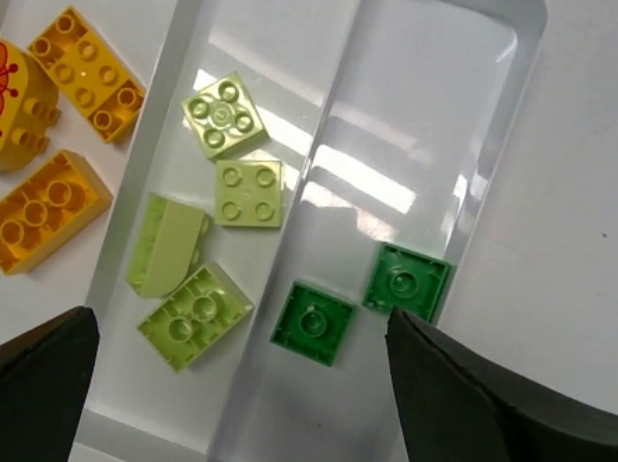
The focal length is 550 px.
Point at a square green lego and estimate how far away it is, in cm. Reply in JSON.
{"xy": [315, 318], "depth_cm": 26.5}
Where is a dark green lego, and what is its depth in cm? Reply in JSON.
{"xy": [408, 279], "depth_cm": 25.8}
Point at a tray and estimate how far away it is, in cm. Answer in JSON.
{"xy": [386, 77], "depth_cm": 27.0}
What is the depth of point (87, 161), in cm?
28.9
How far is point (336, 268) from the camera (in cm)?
27.8
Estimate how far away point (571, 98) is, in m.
0.26
